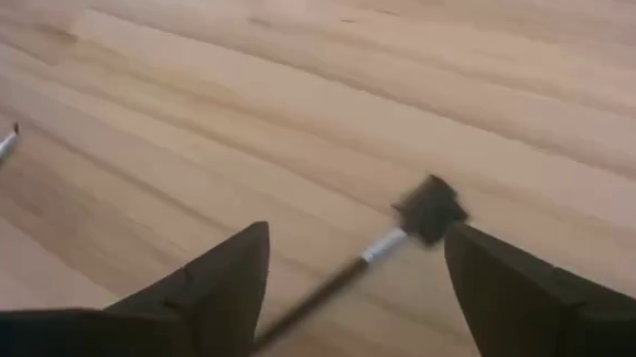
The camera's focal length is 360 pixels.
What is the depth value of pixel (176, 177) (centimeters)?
18.8 cm

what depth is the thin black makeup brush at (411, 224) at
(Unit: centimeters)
15.6 cm

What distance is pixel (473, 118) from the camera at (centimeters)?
17.0 cm

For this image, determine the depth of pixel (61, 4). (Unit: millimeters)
260 mm

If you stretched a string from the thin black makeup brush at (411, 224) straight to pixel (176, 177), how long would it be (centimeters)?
12.0 cm

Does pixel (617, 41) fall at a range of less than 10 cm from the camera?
No

